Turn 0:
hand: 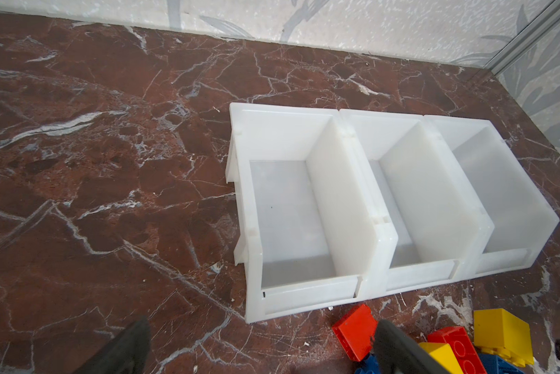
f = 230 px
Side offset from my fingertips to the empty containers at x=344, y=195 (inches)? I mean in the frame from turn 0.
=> 3.4in right
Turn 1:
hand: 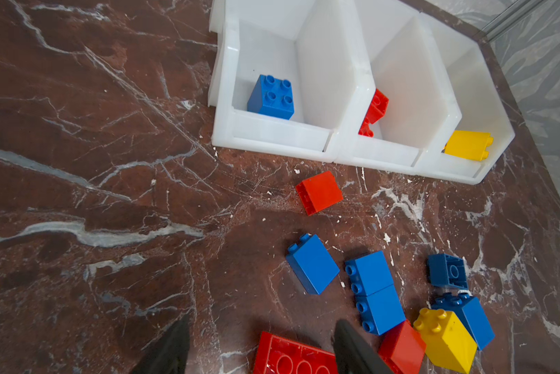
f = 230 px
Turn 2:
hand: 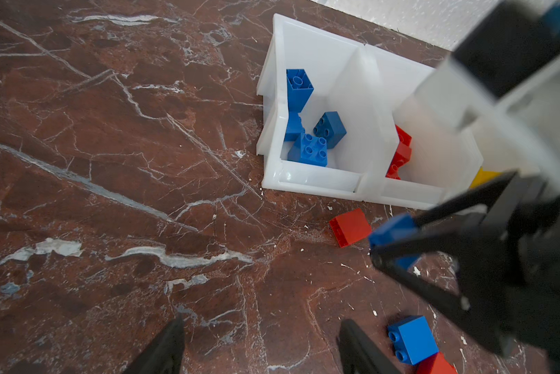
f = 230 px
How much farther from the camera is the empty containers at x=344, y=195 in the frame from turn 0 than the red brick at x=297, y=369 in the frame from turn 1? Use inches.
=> 2.6in
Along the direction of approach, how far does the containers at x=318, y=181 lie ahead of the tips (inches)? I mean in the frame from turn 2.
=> Approx. 6.4in
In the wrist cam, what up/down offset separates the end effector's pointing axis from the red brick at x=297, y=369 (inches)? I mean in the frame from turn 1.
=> 3.7in down
